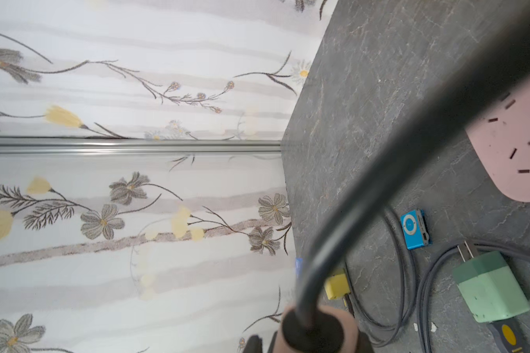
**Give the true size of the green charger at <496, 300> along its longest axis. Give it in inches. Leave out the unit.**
2.7

